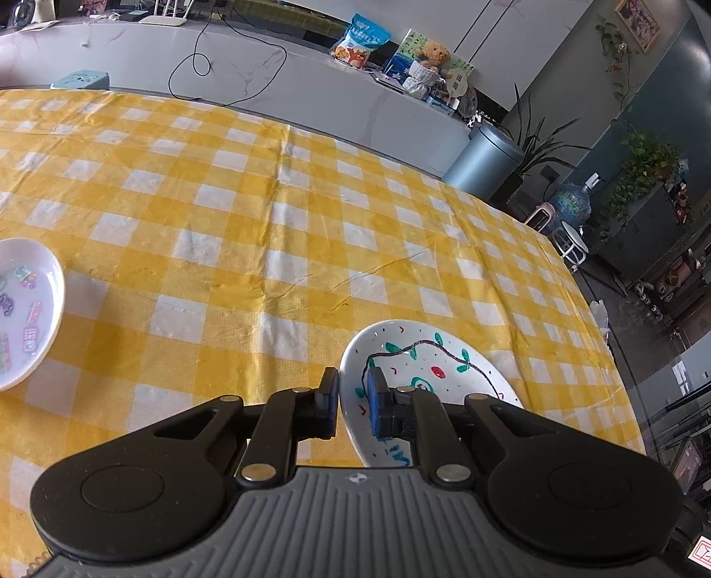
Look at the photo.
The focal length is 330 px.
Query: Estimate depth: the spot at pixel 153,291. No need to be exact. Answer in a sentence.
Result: Measured from the camera, the spot at pixel 153,291 is 167 mm away.
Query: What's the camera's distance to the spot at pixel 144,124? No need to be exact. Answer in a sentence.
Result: From where the picture was taken, the spot at pixel 144,124 is about 248 mm away.
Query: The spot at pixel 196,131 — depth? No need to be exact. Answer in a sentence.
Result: The z-distance from the camera to the spot at pixel 196,131 is 274 mm.
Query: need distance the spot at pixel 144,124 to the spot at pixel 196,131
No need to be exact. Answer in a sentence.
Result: The distance separating the spot at pixel 144,124 and the spot at pixel 196,131 is roughly 58 mm.
